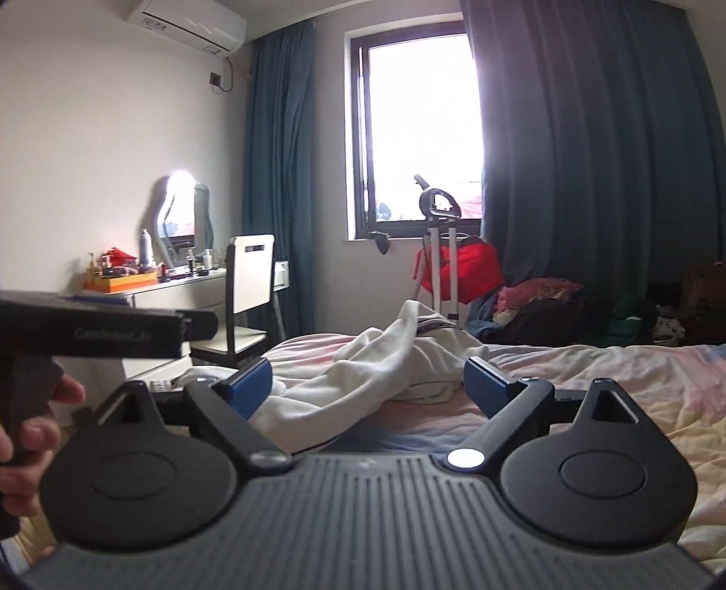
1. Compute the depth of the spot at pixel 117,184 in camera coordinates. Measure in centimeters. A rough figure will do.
130 centimeters
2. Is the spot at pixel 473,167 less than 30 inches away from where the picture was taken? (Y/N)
N
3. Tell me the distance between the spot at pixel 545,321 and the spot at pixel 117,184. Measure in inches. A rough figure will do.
79 inches
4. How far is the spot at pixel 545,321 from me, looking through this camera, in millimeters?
1086 millimeters
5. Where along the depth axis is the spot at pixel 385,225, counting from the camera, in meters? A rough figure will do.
2.01 meters
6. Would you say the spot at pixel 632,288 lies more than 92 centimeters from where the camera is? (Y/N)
Y
